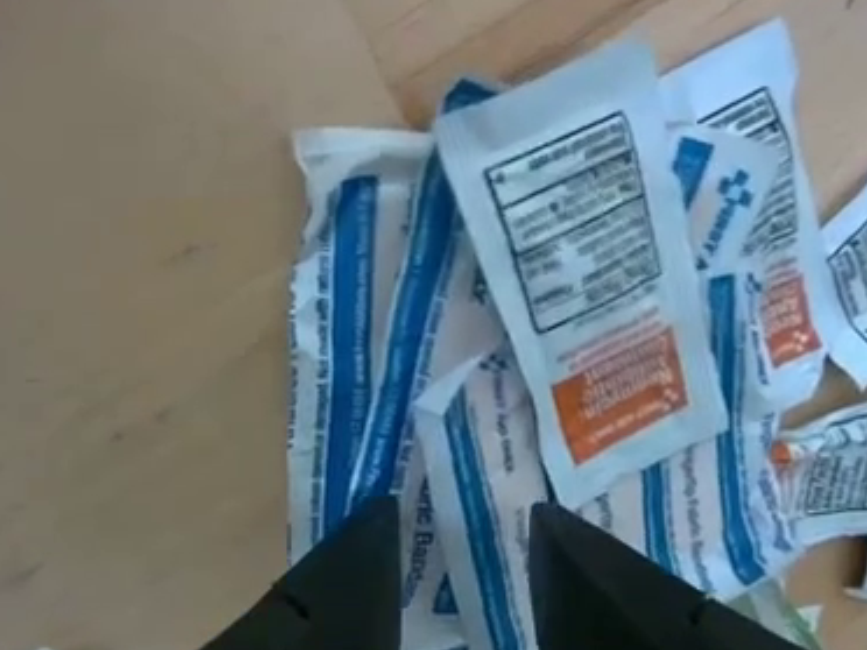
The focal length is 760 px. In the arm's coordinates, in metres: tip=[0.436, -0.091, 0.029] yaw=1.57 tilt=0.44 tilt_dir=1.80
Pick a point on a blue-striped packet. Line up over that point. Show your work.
Blue-striped packet: at (364, 371)
Where the gripper would land: (463, 522)
Offset right in the picture ~ -0.014 m
Offset up in the picture ~ 0.024 m
Picture right, in the arm's axes = (cos(yaw), sin(yaw)) = (cos(1.57), sin(1.57)) = (0.001, 1.000)
Picture up, in the arm's axes = (-sin(yaw), cos(yaw)) = (-1.000, 0.001)
Move = offset right * picture right + offset up * picture up = -0.014 * (0.001, 1.000) + 0.024 * (-1.000, 0.001) = (-0.024, -0.014) m
New position = tip + move = (0.436, -0.091) + (-0.024, -0.014) = (0.412, -0.105) m
Distance to move = sqrt((-0.024)**2 + (-0.014)**2) = 0.028 m
Lined up already (within 0.02 m)? 0.028 >= 0.02, so no
